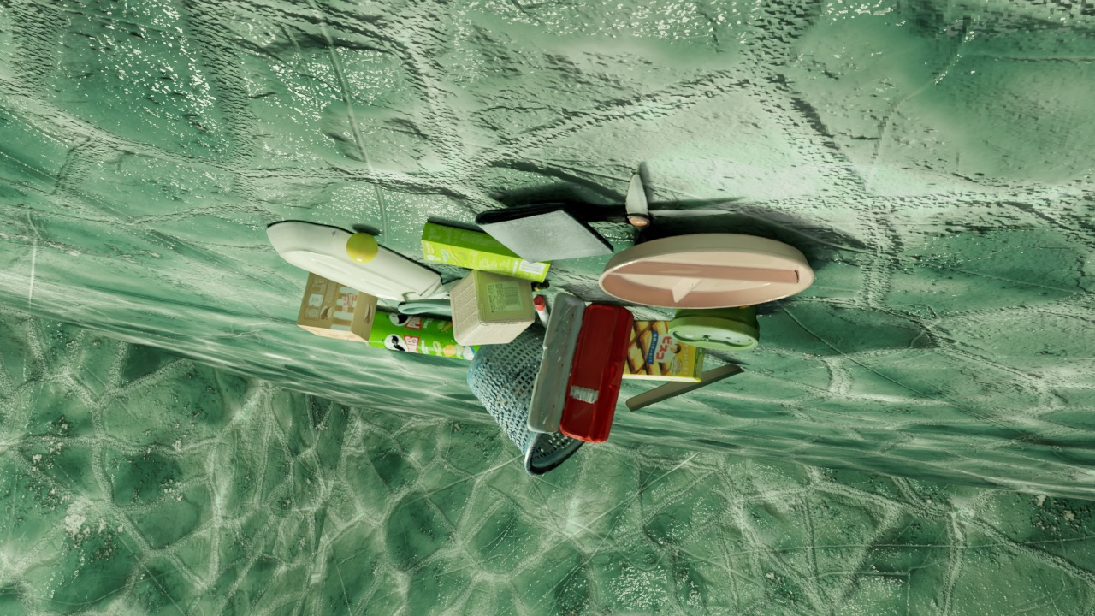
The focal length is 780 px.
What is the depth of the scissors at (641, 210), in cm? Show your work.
Edges: (549, 203), (733, 212)
Actual span across the view ≈ 18.6 cm
Span in the image = √((733 - 549)² + (212 - 203)²) = 184 px
Distance = focal length × actual span / span in the image = 780 × 18.6 / 184 = 78.8 cm
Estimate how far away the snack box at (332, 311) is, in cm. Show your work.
Edges: (302, 301), (373, 319)
Actual span across the view ≈ 12.0 cm
Span in the image = √((373 - 302)² + (319 - 301)²) = 73 px
Distance = focal length × actual span / span in the image = 780 × 12.0 / 73 = 128.2 cm
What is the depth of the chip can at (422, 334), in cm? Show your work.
Edges: (370, 333), (477, 347)
Actual span across the view ≈ 20.0 cm
Span in the image = √((477 - 370)² + (347 - 333)²) = 108 px
Distance = focal length × actual span / span in the image = 780 × 20.0 / 108 = 144.4 cm
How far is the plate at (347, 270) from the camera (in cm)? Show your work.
Edges: (268, 226), (437, 292)
Actual span across the view ≈ 26.1 cm
Span in the image = √((437 - 268)² + (292 - 226)²) = 181 px
Distance = focal length × actual span / span in the image = 780 × 26.1 / 181 = 112.5 cm
